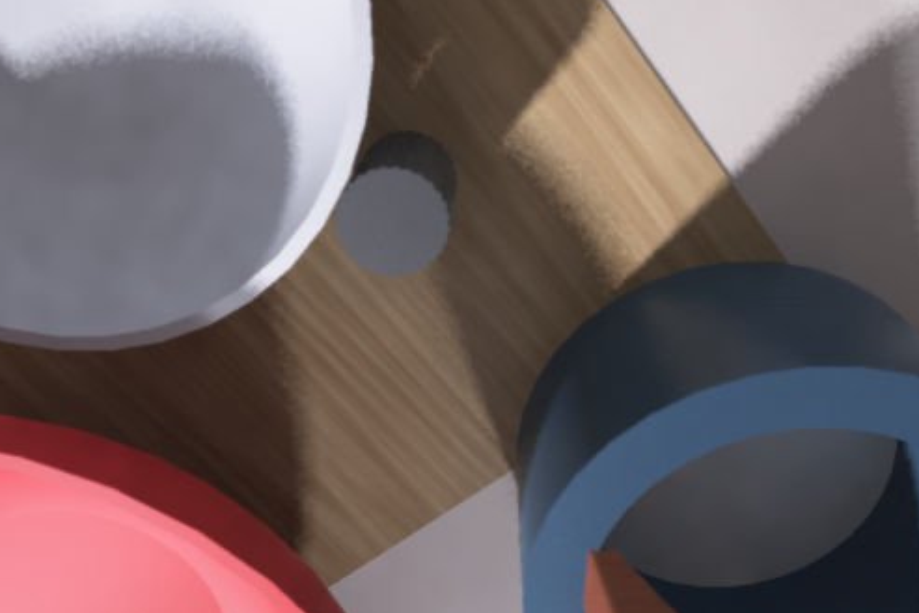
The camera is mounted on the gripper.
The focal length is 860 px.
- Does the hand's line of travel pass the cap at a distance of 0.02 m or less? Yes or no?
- no
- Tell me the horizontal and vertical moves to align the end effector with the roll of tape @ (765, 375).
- right: 0.073 m, then up: 0.006 m
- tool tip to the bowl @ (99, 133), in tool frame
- left: 0.050 m, then up: 0.034 m, then forward: 0.088 m
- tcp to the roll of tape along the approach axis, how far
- 0.040 m
